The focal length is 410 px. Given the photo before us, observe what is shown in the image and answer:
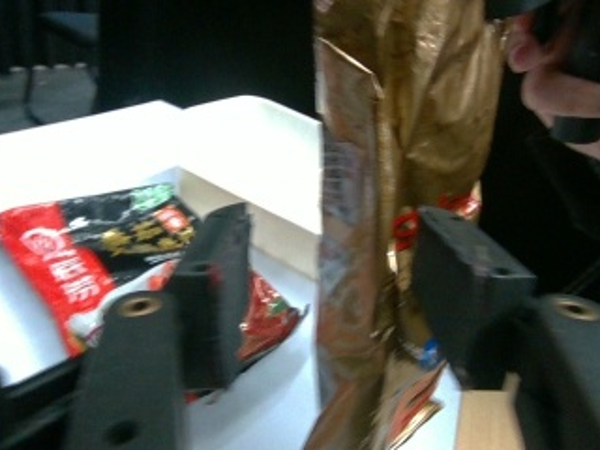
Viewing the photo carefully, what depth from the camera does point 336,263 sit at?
100 millimetres

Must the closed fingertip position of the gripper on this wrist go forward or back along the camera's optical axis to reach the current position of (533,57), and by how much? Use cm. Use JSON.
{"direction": "forward", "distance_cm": 7.0}

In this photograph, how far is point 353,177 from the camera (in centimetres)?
9.3

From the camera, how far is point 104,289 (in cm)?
25.3

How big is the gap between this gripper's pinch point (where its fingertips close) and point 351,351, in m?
0.032

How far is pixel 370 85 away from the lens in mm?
97

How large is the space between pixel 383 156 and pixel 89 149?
0.430 m

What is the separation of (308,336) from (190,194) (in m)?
0.168

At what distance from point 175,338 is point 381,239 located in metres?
0.049

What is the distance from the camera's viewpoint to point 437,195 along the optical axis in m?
0.114

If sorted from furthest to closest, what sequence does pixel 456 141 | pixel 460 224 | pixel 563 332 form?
1. pixel 456 141
2. pixel 460 224
3. pixel 563 332

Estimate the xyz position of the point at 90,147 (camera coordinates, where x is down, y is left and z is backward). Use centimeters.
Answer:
(-8.7, 23.4, -44.7)

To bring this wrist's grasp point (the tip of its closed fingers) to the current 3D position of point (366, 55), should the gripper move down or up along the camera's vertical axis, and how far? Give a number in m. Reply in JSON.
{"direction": "up", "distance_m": 0.047}

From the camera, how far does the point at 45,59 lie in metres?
2.087

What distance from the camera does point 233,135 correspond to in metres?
0.436

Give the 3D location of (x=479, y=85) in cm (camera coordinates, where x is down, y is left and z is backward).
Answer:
(-3.7, -4.8, -10.9)

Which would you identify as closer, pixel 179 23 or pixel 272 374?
pixel 272 374

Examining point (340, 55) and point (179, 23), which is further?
point (179, 23)

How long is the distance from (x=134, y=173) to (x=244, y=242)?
0.372 meters

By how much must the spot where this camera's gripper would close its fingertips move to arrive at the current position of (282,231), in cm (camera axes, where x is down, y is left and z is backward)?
(-0.1, 2.4, -23.2)

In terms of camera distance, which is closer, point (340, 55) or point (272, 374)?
point (340, 55)

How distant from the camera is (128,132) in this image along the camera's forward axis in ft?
1.643

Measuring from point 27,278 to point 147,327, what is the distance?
231 millimetres

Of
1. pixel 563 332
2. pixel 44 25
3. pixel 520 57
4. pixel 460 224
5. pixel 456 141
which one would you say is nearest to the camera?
pixel 563 332

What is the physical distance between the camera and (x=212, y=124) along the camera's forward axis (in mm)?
405

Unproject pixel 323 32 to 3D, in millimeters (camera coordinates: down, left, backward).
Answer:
(-47, -6, -100)
